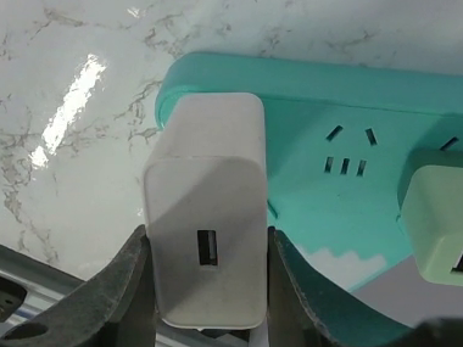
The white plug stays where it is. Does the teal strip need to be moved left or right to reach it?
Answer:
left
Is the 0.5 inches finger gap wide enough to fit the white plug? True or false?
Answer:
False.
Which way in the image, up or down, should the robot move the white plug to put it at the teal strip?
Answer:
up
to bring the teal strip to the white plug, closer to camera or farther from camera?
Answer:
closer
